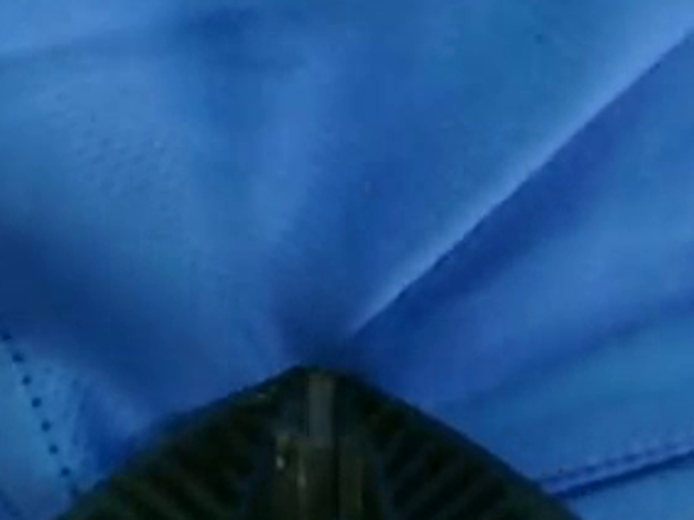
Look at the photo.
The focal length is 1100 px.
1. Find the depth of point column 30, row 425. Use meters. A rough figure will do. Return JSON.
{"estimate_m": 0.12}
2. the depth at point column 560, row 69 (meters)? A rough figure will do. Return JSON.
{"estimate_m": 0.11}
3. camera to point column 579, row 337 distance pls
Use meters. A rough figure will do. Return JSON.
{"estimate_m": 0.12}
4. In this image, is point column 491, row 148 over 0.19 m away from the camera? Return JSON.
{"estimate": false}
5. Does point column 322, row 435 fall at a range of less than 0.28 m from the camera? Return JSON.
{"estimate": true}
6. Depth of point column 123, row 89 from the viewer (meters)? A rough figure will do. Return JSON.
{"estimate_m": 0.10}
